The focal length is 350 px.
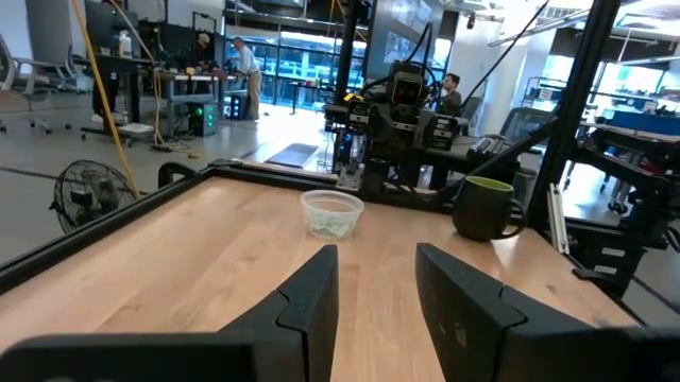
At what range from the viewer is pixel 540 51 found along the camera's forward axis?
4.62 m

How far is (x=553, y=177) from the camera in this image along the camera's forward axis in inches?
28.00

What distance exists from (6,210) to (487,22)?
5641 millimetres

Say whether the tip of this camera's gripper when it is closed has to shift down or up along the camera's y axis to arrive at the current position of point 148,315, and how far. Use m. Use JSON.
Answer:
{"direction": "down", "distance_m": 0.102}

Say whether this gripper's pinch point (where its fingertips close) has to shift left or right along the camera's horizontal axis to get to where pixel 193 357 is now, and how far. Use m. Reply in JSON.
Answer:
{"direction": "left", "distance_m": 0.025}

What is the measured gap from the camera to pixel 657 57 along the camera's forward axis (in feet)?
13.85

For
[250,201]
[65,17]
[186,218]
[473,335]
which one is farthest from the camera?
[65,17]

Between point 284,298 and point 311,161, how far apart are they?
12.600 feet

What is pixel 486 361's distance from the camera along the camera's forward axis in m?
0.07

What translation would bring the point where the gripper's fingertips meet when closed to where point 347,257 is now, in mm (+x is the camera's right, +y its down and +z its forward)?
(-2, 75, 406)

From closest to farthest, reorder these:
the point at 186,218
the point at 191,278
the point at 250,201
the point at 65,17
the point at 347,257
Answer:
the point at 191,278 → the point at 347,257 → the point at 186,218 → the point at 250,201 → the point at 65,17

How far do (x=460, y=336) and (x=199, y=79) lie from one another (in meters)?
5.04

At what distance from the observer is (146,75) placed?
4.21 metres

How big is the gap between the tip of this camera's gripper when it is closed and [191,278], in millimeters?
365

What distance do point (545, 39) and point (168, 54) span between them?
4.92 m

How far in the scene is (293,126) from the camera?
17.066ft

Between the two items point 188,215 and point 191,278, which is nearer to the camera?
point 191,278

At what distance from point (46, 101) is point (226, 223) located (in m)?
6.15

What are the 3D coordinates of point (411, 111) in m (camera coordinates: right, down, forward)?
(0.116, -0.139, 0.578)

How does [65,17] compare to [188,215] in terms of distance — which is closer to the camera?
[188,215]

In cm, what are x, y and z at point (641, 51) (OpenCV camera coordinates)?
(381.8, -183.3, 435.9)

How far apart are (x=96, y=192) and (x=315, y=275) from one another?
1919 millimetres

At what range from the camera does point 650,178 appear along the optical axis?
655 mm

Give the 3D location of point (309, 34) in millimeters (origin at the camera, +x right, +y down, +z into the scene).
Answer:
(-467, -2258, 4831)

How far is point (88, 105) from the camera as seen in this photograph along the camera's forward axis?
502.1 centimetres

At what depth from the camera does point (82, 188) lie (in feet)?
5.30
